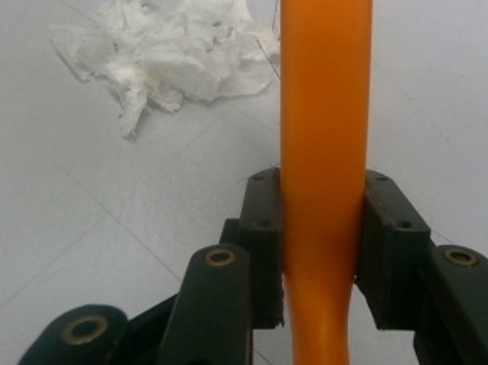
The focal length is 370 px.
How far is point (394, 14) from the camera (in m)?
0.265
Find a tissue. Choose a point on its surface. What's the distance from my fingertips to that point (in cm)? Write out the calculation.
Where the fingertips would meet: at (313, 200), depth: about 11.2 cm
Tissue: at (168, 44), depth: about 25.1 cm
Ahead = object depth - fingertip depth = 25.1 - 11.2 = 13.9 cm
Right of the fingertips: about -8.9 cm
Down from the fingertips: about -9.8 cm
Total distance = sqrt(ahead^2 + right^2 + down^2) = sqrt(13.9^2 + (-8.9)^2 + (-9.8)^2) = 19.2 cm
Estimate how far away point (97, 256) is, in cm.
17.4
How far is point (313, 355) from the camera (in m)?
0.096
